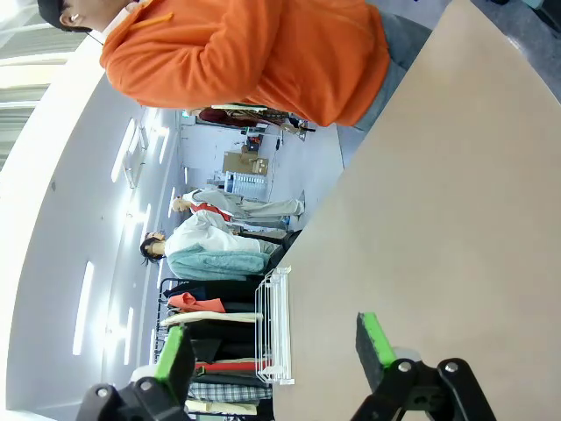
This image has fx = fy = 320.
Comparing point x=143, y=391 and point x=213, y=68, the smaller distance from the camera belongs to point x=143, y=391.
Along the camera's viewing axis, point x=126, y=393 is 9.2 centimetres out.
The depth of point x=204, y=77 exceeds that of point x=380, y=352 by 49.3 centimetres.
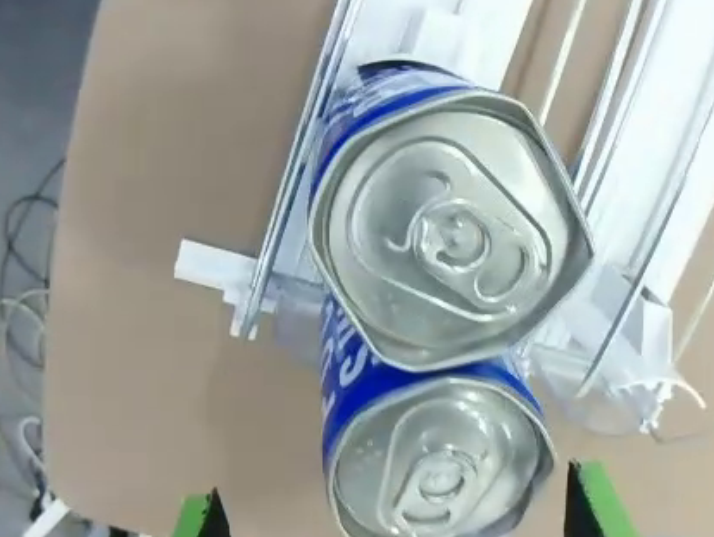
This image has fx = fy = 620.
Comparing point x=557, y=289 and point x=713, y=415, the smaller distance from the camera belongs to point x=557, y=289.
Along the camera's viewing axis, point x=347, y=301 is 11.0 centimetres out.
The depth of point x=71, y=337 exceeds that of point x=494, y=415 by 14.0 centimetres.
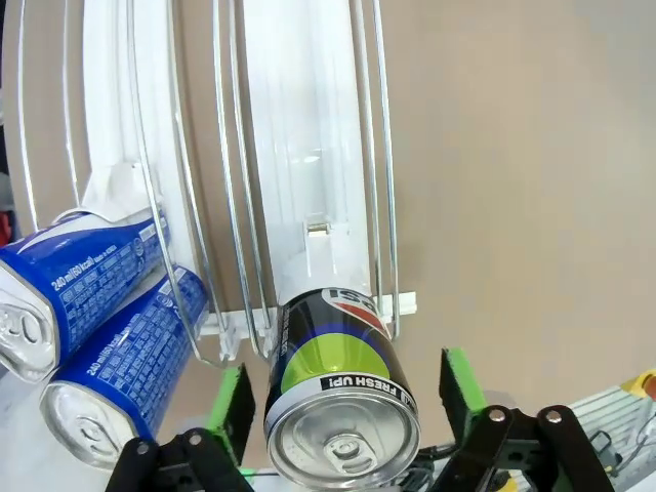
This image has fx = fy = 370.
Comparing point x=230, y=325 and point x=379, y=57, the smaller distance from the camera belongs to point x=379, y=57.
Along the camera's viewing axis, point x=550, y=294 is 27.6 centimetres out.
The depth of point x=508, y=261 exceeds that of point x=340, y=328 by 12.1 centimetres.
